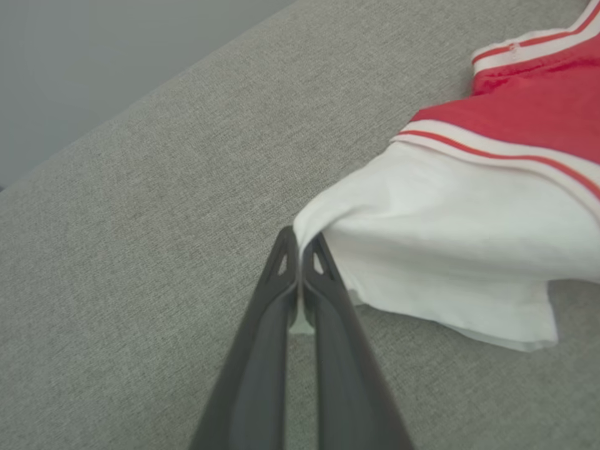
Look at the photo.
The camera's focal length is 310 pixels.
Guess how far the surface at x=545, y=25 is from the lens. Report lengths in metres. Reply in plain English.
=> The surface at x=545, y=25 has a depth from the camera of 0.181 m.
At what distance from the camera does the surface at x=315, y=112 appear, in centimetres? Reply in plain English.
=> The distance from the camera to the surface at x=315, y=112 is 18.3 cm.
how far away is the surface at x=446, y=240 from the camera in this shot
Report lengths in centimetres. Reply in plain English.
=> The surface at x=446, y=240 lies at roughly 10.7 cm from the camera.
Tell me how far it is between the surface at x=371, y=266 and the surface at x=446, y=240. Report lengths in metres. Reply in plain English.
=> A straight line from the surface at x=371, y=266 to the surface at x=446, y=240 would be 0.028 m long.
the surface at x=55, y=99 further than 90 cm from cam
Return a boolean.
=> false
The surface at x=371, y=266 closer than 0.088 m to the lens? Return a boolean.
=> false
